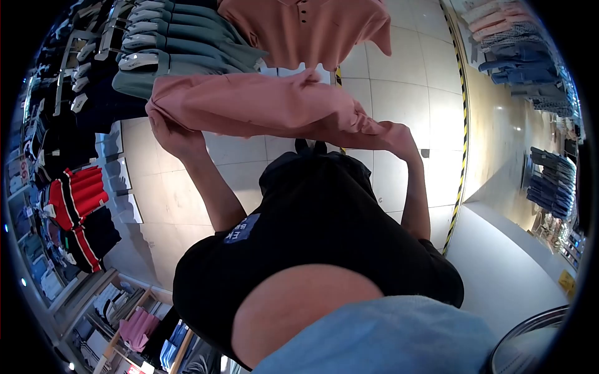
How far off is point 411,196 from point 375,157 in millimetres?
1022

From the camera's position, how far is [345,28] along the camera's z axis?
407mm

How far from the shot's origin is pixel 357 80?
1.28m

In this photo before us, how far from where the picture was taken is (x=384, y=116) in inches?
53.87

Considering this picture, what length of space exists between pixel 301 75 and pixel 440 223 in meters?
2.55

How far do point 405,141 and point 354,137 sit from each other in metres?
0.15

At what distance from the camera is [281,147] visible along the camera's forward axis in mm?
1399

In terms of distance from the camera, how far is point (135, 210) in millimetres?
1497

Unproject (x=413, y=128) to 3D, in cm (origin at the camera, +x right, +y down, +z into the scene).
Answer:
(94.9, -50.2, 130.9)

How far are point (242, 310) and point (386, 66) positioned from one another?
164.7cm

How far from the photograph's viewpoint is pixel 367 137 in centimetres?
48.3

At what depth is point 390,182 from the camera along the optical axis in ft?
4.83

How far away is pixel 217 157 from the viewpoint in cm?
141.1

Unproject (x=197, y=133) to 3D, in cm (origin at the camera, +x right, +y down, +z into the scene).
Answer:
(-18.9, -10.6, 31.6)

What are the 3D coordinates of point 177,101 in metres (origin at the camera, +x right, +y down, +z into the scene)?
(-0.192, -0.141, 0.238)

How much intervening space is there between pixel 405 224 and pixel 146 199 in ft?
6.89

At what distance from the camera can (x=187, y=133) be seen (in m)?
0.30
